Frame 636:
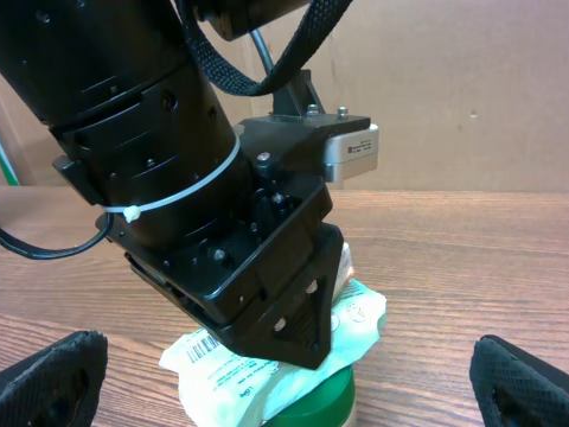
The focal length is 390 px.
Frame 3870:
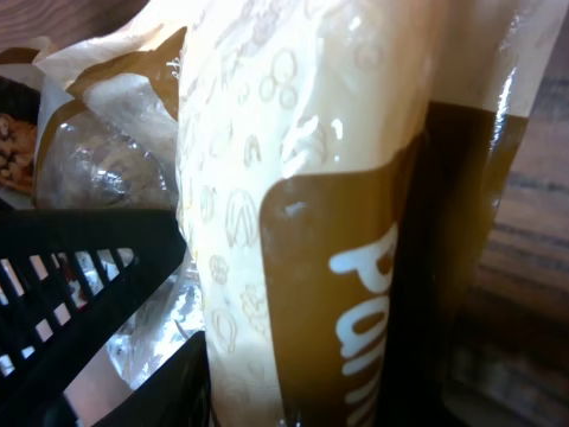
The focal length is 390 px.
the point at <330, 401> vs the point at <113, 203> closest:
point at <330, 401>
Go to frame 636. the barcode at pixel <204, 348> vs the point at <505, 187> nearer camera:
barcode at pixel <204, 348>
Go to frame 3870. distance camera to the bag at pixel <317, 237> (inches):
2
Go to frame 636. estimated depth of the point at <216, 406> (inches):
6
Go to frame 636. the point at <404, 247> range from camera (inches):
19
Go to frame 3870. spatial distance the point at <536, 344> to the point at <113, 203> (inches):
5
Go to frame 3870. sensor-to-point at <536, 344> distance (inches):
3
